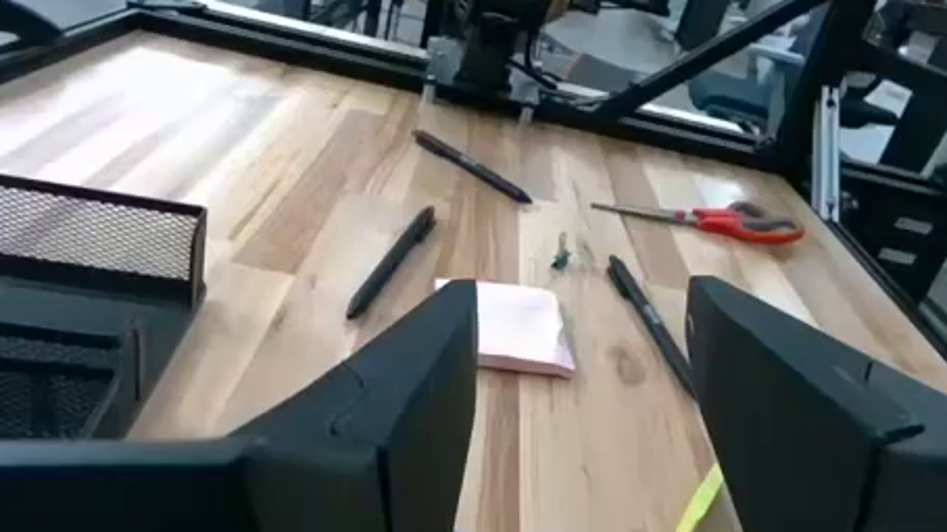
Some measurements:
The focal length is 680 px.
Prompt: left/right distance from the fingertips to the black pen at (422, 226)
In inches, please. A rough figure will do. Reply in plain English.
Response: Probably 3 inches left.

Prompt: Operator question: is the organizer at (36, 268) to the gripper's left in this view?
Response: Yes.

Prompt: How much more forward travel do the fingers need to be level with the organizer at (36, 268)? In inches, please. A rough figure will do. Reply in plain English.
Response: Approx. 8 inches.

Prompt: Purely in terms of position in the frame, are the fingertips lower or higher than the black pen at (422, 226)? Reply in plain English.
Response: In the frame, the fingertips appear lower than the black pen at (422, 226).

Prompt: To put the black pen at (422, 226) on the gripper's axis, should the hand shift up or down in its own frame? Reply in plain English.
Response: Move down.

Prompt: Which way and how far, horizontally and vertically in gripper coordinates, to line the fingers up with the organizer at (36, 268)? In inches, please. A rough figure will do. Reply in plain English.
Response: You'd move 10 inches left and 4 inches down.

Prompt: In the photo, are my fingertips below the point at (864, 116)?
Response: Yes.

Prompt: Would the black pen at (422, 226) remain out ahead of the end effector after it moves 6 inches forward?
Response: Yes.

